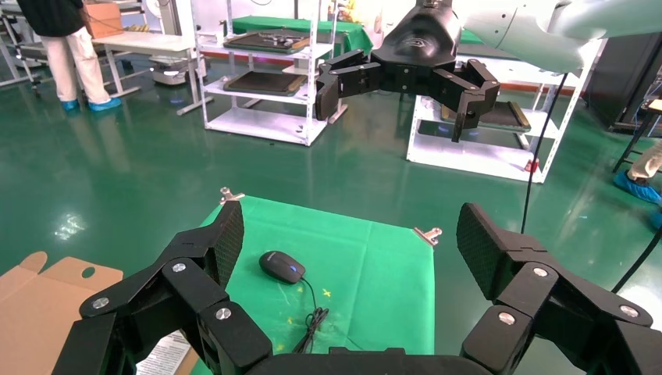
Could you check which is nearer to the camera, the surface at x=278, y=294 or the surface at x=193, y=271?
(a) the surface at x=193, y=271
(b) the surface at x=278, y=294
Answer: (a) the surface at x=193, y=271
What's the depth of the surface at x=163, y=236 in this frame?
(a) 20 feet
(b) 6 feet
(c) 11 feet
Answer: (b) 6 feet
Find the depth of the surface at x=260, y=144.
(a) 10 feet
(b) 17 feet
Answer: (a) 10 feet
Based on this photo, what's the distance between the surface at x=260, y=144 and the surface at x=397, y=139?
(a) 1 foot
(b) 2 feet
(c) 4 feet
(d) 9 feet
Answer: (c) 4 feet
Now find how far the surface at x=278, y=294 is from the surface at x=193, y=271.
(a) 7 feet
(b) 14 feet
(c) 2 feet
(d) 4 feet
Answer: (c) 2 feet
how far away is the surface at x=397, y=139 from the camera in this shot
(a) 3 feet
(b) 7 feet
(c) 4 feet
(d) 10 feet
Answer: (d) 10 feet
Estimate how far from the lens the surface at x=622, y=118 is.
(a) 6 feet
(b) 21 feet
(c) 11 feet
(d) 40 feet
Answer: (c) 11 feet
